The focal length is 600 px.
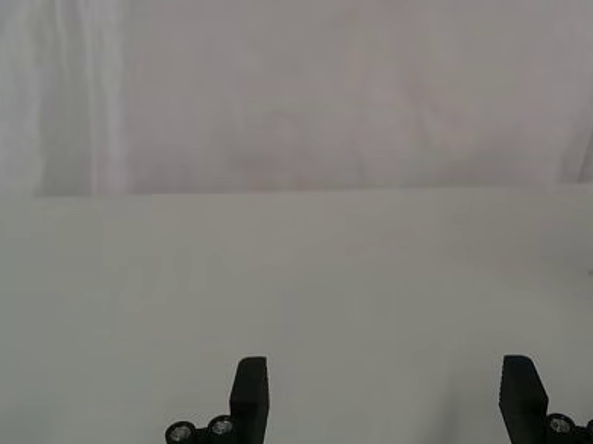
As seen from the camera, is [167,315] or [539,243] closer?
[167,315]

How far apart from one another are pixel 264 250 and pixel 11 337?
0.185 m

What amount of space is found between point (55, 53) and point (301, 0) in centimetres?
22.6

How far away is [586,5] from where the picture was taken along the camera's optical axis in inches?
21.43

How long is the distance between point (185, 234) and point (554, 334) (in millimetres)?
299

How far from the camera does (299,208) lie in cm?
55.7

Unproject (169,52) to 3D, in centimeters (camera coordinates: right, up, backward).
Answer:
(-11.6, 15.6, -55.3)

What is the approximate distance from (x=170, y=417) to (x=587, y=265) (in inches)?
13.01

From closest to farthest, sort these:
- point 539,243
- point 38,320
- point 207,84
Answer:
1. point 38,320
2. point 539,243
3. point 207,84

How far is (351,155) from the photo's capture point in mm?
618

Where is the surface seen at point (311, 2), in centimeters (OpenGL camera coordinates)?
(1.4, 19.9, -53.1)

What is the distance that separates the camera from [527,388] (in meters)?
0.164

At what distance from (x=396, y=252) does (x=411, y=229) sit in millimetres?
41

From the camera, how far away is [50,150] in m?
0.599

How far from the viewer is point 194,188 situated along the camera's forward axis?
62.7 cm

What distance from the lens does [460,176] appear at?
0.636 metres

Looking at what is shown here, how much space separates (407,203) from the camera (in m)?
0.559

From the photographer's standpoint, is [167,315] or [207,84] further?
[207,84]

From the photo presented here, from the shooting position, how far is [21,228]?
52.8 cm

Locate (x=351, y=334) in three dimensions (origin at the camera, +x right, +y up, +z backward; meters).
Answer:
(0.037, -0.074, -0.404)

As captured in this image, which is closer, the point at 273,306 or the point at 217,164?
the point at 273,306

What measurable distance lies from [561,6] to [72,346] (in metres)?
0.508

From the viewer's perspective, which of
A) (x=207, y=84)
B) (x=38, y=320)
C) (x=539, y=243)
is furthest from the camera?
(x=207, y=84)
